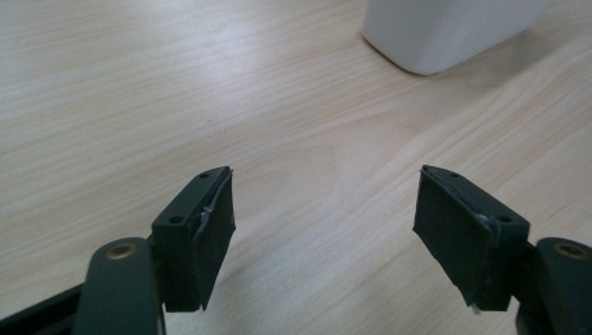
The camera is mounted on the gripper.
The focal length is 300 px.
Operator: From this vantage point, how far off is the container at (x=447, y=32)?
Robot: Roughly 17.1 centimetres from the viewpoint.
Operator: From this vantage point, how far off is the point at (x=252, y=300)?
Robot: Roughly 11.8 centimetres from the viewpoint.
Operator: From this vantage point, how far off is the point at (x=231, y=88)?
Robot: Roughly 18.1 centimetres from the viewpoint.
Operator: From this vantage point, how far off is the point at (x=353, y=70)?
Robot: Roughly 19.9 centimetres from the viewpoint.
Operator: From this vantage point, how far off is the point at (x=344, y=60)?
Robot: Roughly 20.4 centimetres from the viewpoint.
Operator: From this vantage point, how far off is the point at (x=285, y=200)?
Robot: Roughly 14.3 centimetres from the viewpoint.
